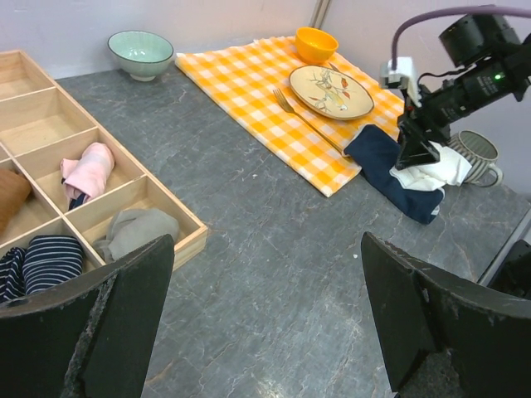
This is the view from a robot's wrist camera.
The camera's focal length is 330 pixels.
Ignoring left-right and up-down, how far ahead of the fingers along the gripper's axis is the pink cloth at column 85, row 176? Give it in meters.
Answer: 0.195m
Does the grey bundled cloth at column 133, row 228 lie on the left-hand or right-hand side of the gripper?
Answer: Left
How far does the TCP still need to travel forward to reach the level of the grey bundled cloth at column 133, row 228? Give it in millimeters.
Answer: 122mm
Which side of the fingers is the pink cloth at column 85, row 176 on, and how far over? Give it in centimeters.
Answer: Left 22.4cm
